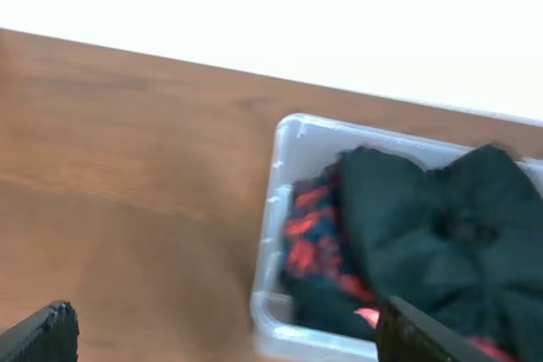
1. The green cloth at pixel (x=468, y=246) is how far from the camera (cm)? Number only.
40
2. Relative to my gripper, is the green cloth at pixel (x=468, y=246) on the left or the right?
right
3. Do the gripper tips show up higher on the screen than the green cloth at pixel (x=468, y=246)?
no
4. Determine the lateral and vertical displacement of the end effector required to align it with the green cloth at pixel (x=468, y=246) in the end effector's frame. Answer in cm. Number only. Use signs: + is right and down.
(25, 17)
